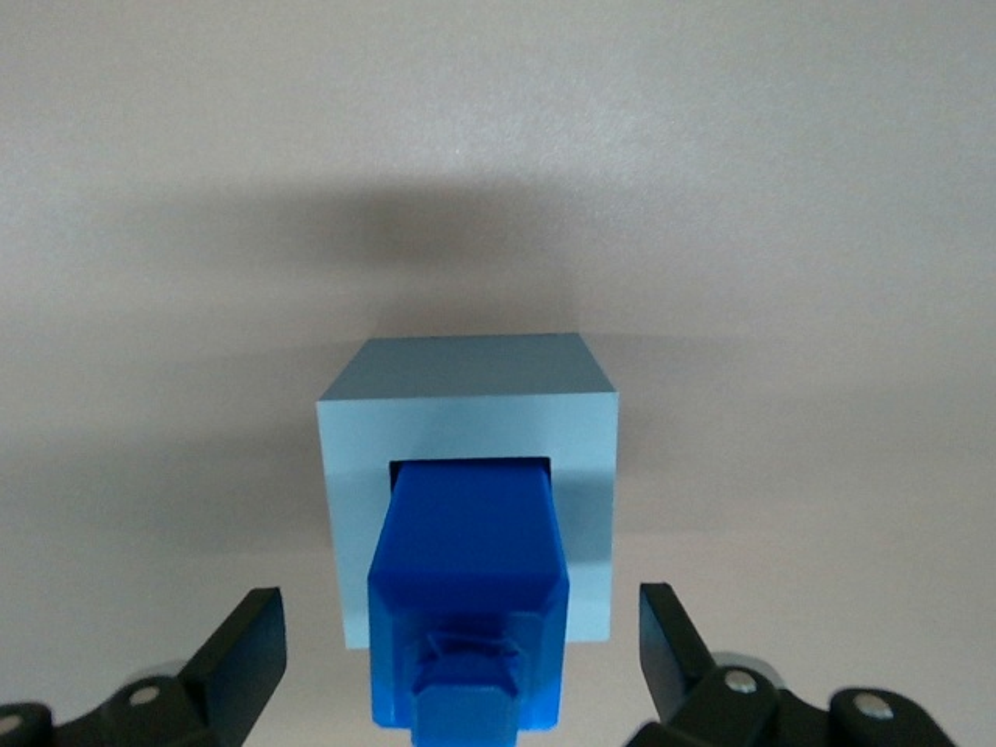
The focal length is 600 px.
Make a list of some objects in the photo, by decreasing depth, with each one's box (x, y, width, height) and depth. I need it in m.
light blue box: [317, 335, 301, 314], 0.179 m
blue plastic block: [369, 459, 199, 288], 0.136 m

